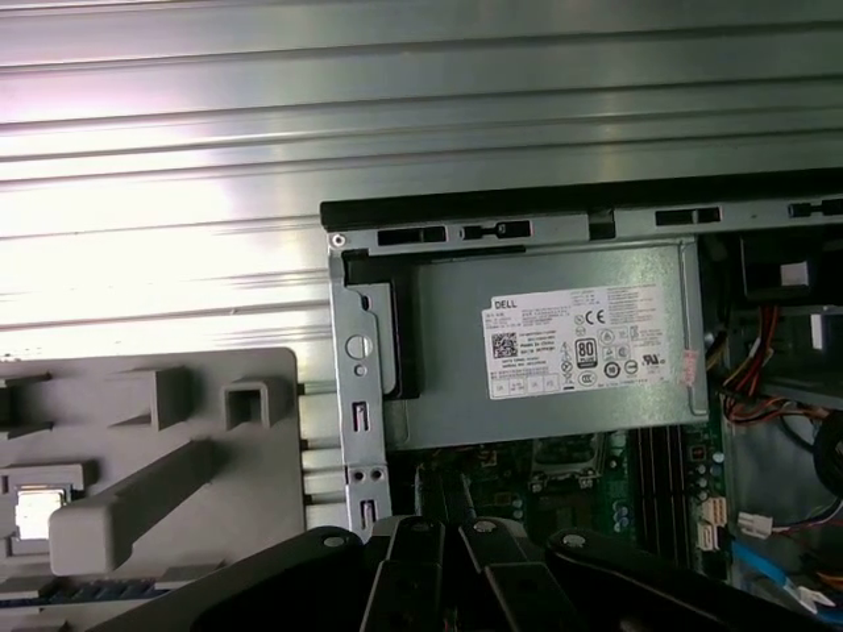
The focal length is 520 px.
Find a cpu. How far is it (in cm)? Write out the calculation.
Location: (36, 512)
Endpoints: (40, 487), (40, 540)
Size in the image = 540 - 487 = 53 px
True size: about 3.5 cm
Distance from the camera = focal length * true size / size in the image = 520 * 3.5 / 53 = 34.3 cm
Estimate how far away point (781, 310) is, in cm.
32.1
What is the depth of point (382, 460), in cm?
20.1
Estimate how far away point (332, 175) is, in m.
0.371
